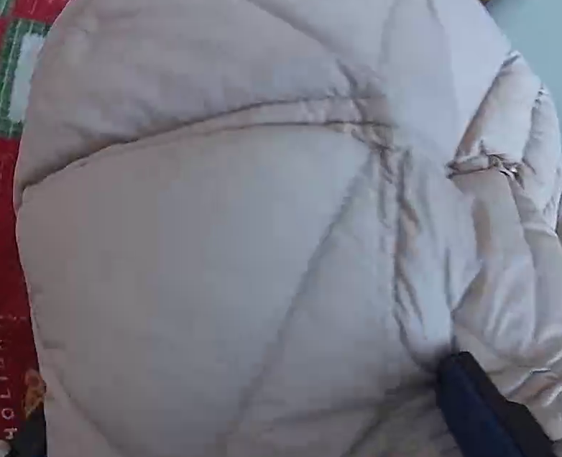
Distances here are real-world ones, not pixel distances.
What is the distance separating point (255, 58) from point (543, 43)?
205.9cm

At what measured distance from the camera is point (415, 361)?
96 millimetres

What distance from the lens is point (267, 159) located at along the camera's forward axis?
92 millimetres

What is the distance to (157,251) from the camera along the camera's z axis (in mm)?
84

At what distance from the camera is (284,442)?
0.084 metres

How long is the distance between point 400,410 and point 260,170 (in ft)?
0.205

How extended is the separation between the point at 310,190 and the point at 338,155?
0.038 ft

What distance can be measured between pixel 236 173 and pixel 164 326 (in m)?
0.034

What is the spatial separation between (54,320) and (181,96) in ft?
0.183

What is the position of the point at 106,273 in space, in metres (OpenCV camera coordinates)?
(-0.035, 0.009, 0.084)

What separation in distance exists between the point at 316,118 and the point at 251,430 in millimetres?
69

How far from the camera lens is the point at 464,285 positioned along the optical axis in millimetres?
105

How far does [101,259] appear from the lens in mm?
85

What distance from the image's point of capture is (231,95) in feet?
0.310

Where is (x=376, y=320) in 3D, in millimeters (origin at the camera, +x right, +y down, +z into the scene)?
(21, 20, 94)

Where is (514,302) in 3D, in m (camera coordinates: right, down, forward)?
(0.063, 0.020, 0.107)

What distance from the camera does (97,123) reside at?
9.1cm

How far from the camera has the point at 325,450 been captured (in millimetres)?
86
